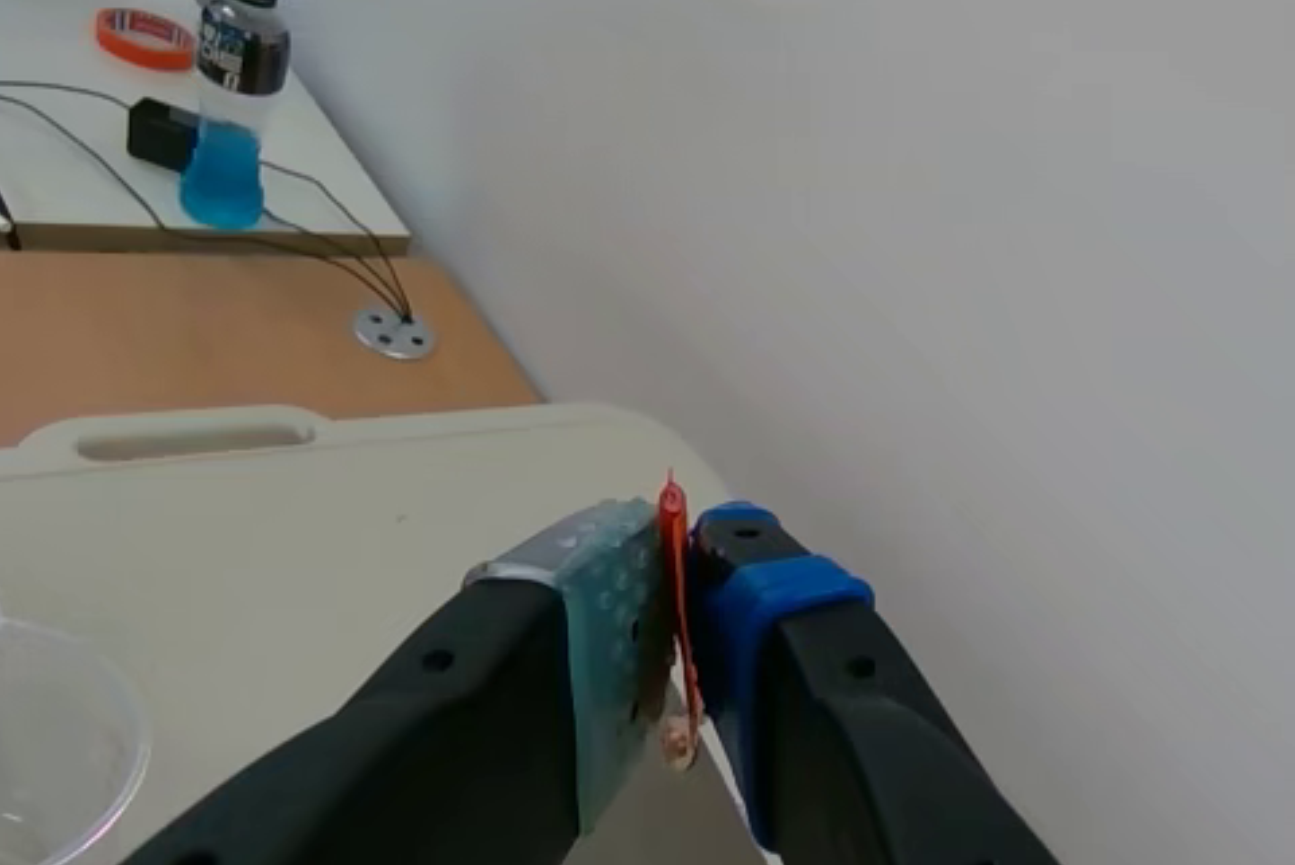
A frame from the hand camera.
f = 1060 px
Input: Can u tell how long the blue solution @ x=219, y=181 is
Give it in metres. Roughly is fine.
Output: I'd say 0.09 metres.
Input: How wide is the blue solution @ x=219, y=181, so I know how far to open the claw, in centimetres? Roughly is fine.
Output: About 6 centimetres, judging by the image.
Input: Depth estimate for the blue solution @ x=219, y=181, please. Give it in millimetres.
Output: Around 929 millimetres.
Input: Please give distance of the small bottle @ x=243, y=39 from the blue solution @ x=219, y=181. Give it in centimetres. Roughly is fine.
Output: Straight line: 15 centimetres.
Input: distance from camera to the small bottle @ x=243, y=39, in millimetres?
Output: Close to 833 millimetres.
